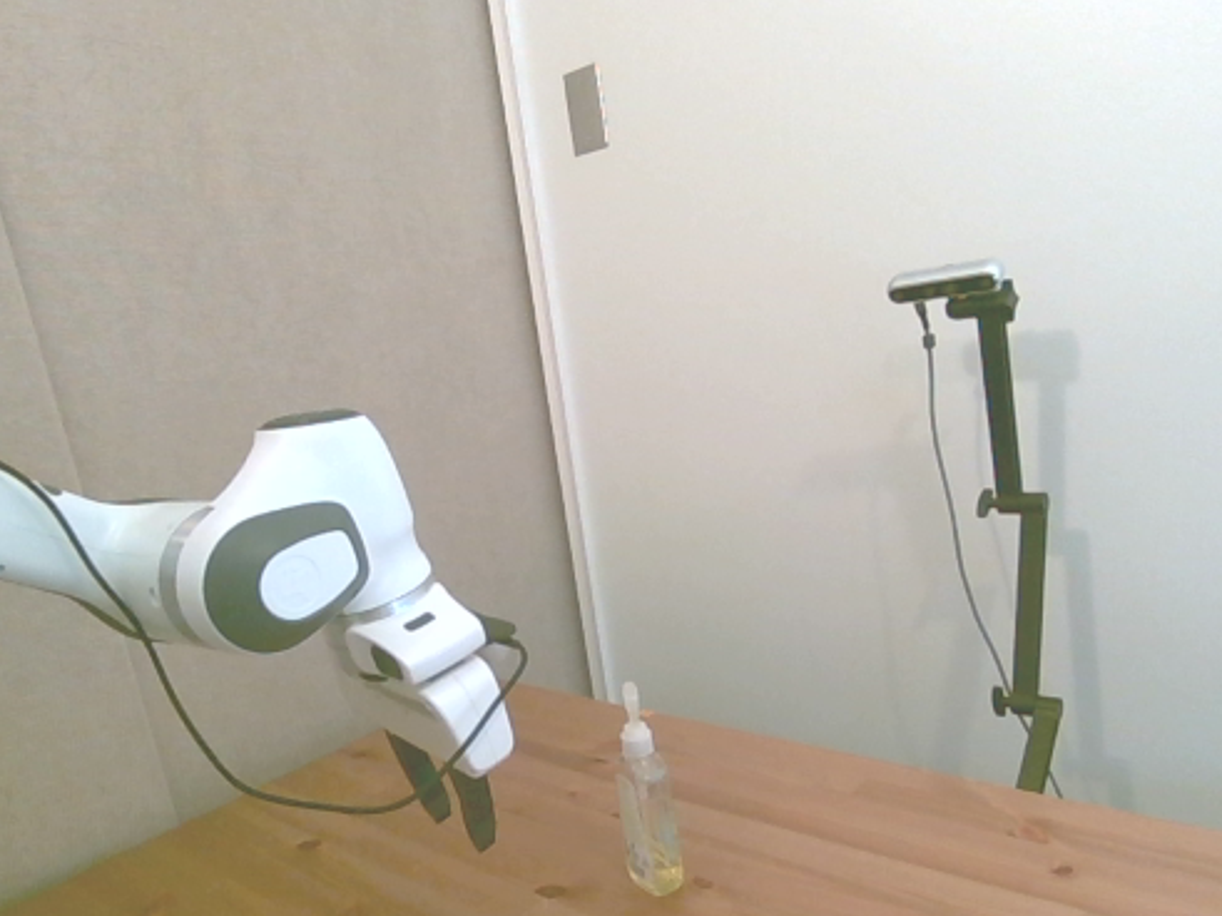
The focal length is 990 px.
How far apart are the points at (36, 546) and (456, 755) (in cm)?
28.9
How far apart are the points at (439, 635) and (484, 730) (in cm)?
7.1
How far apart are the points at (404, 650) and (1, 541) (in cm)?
23.9
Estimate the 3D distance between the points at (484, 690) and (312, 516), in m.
0.16
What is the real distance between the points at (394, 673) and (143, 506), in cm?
19.7
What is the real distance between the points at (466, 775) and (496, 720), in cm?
7.1
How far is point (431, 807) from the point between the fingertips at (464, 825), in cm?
3.6
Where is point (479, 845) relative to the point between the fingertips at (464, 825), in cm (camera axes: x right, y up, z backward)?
1.8, -0.5, 3.9
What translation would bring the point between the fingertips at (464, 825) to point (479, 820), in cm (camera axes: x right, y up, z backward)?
1.9, 1.6, 4.8
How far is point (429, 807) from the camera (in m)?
0.81
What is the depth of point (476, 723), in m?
0.67
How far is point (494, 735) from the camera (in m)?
0.68
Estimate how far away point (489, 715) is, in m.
0.67
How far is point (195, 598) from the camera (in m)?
0.58
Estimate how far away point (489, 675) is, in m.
0.67
